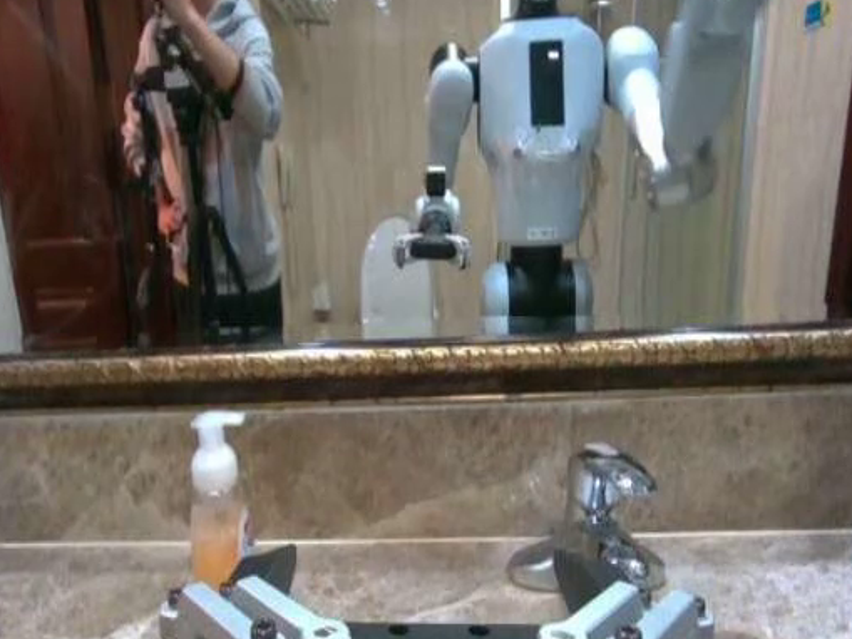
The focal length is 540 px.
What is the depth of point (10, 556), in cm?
55.0
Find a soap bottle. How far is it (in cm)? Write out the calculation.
Pixel: (221, 542)
Opposite edges: (193, 499), (241, 499)
Apparent span = 241 - 193 = 48 px
Actual span: about 3.8 cm
Distance from the camera = focal length * actual span / apparent span = 540 * 3.8 / 48 = 42.8 cm
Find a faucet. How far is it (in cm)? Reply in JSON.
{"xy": [610, 477], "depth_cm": 40.0}
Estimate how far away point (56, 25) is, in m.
1.516
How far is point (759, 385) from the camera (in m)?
0.489
